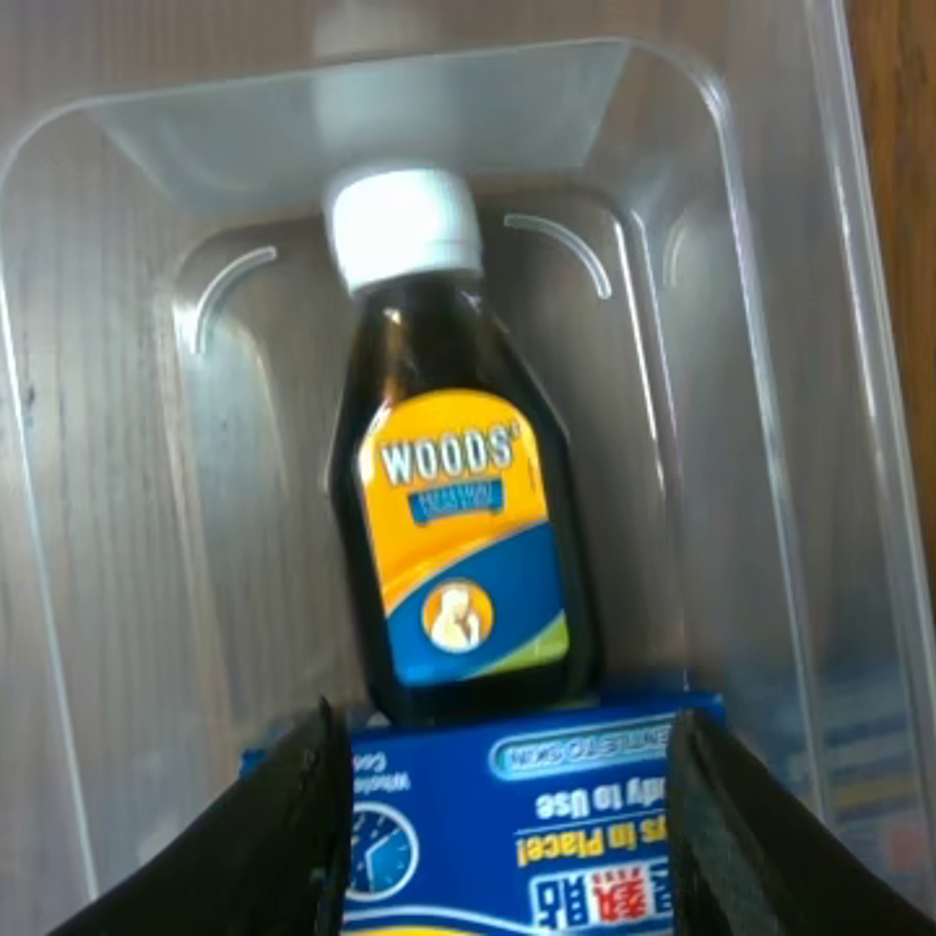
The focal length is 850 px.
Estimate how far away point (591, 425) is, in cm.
20.6
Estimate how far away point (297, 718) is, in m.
0.203
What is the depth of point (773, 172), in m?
0.208
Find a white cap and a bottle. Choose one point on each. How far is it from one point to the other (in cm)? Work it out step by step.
White cap: pixel (399, 209), depth ≈ 17.3 cm
Bottle: pixel (451, 445), depth ≈ 16.9 cm
Offset across the image ≈ 5.0 cm
Depth offset = 17.3 - 16.9 = 0.4 cm
Distance = √(offset across the image² + depth offset²) = √(5.0² + 0.4²) = 5.0 cm
